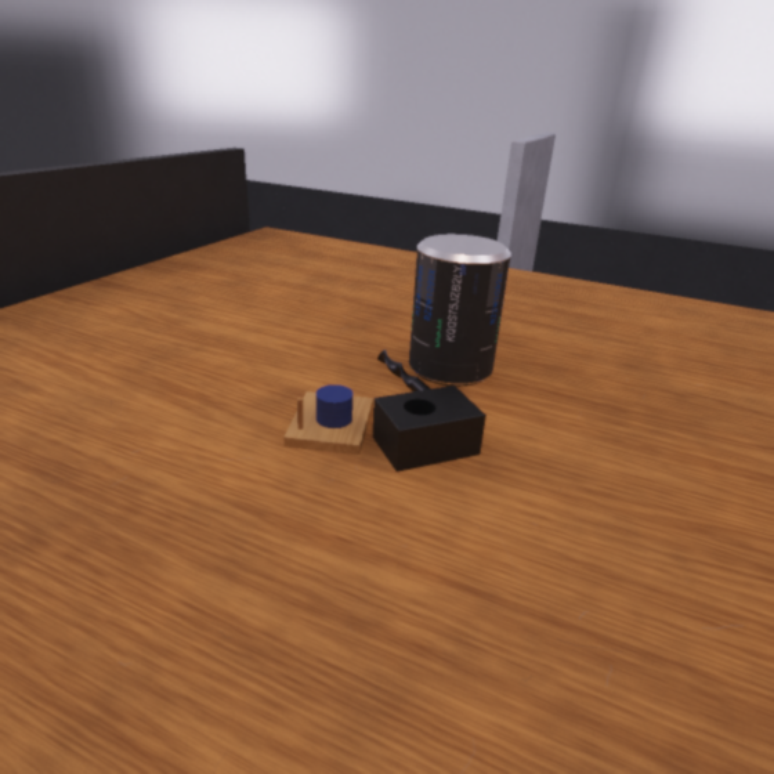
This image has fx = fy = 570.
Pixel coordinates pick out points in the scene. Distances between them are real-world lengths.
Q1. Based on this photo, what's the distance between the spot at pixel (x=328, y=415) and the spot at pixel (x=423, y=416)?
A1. 2.6 in

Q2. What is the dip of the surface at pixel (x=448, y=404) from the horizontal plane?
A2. 0°

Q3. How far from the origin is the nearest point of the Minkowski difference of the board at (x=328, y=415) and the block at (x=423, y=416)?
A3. 0.2 in

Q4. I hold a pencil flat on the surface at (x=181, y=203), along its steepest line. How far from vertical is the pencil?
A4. 0°

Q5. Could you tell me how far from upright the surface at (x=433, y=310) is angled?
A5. 0°

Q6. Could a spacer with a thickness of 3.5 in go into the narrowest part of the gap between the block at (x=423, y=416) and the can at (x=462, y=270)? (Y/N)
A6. N

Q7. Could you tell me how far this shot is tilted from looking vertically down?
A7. 62°

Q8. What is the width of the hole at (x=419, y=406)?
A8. 0.9 in

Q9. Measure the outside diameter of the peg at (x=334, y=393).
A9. 1.0 in

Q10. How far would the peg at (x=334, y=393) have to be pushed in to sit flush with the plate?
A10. 0.8 in

